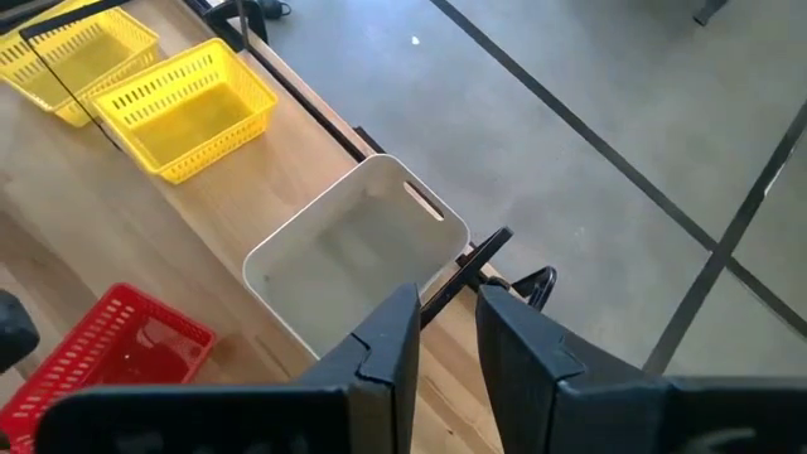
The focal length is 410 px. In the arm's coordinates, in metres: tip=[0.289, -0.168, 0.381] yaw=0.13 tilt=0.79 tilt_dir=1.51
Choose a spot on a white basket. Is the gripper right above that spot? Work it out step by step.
White basket: at (373, 238)
Spot straight below the gripper: (354, 382)
Gap right in the picture ≈ 0.012 m
Gap up in the picture ≈ 0.159 m
Picture right, in the arm's axes = (cos(yaw), sin(yaw)) = (cos(0.13), sin(0.13)) = (0.992, 0.130)
Picture up, in the arm's axes = (-sin(yaw), cos(yaw)) = (-0.130, 0.992)
Move = gap right · picture right + gap up · picture up = 0.012 · (0.992, 0.130) + 0.159 · (-0.130, 0.992) = (-0.009, 0.159) m
Goal = tip + move = (0.289, -0.168) + (-0.009, 0.159) = (0.280, -0.009) m
Distance to move = √((-0.009)² + 0.159²) = 0.159 m
Lined up (within 0.02 m)? 0.159 ≥ 0.02, so no
